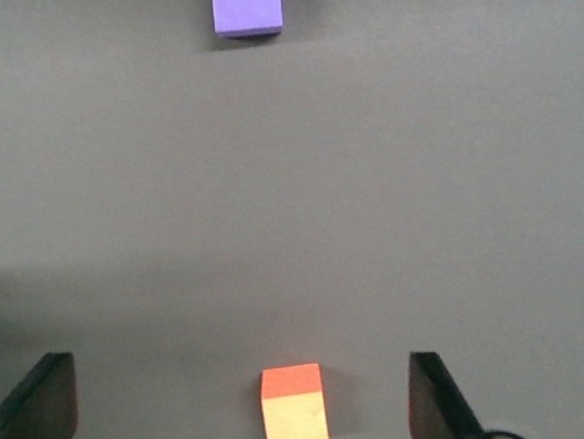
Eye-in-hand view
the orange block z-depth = 580 mm
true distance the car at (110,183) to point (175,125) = car not visible
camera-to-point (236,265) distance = 607 mm
